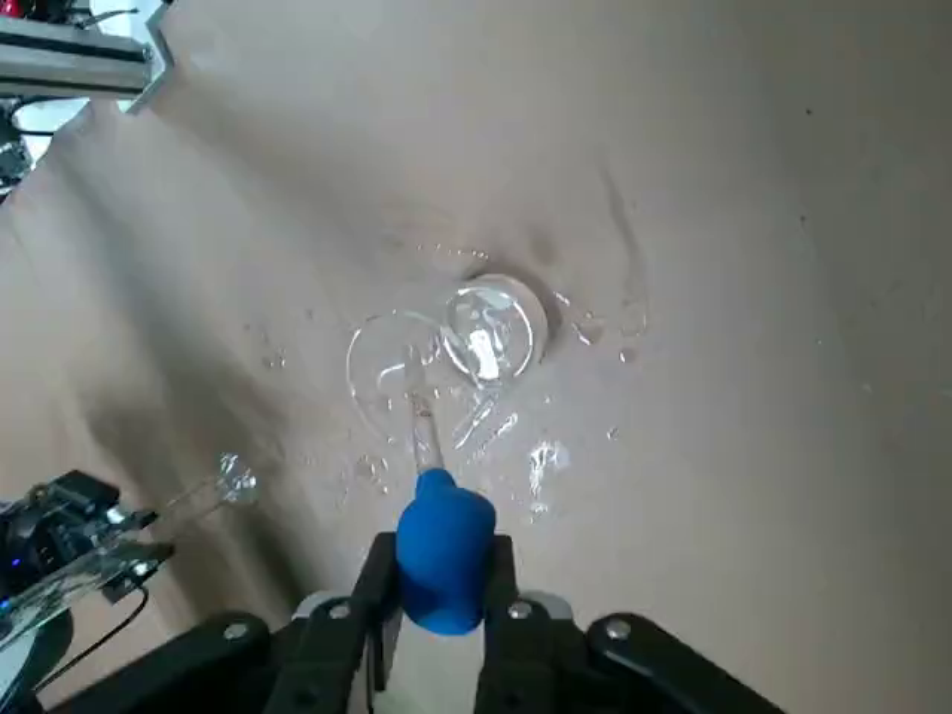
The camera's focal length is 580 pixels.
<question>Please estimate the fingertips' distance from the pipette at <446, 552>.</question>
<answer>2.4 cm</answer>
